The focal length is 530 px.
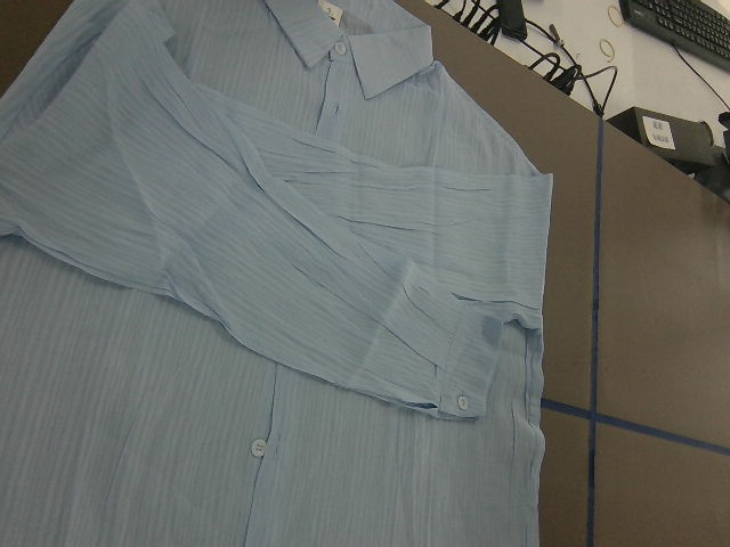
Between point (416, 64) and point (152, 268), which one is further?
point (416, 64)

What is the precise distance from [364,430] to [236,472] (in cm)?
11.0

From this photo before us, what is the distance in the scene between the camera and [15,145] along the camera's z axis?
0.346m

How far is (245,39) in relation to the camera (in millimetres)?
459

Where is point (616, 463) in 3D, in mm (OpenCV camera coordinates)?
(283, 211, 597)

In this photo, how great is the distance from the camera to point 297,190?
0.451 metres

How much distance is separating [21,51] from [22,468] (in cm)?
27.7

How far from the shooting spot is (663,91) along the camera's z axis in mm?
1044

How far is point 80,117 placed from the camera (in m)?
0.367

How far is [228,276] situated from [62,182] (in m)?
0.127

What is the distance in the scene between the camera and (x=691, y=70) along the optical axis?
113.2 cm

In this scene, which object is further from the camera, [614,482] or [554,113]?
[554,113]

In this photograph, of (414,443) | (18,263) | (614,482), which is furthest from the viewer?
(614,482)

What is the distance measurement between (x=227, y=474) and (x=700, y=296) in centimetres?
70.9

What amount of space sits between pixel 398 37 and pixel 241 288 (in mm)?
320

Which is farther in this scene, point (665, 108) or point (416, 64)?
point (665, 108)

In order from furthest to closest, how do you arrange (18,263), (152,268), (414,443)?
(414,443) → (152,268) → (18,263)

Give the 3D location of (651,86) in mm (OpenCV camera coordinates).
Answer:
(554, -370, 1024)

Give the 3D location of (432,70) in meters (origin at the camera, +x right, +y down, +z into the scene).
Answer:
(0.071, -0.219, 0.561)

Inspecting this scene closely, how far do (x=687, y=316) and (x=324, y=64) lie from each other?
1.963 ft

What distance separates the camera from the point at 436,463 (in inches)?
18.49

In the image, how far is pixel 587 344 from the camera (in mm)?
612

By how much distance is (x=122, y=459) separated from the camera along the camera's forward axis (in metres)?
0.345
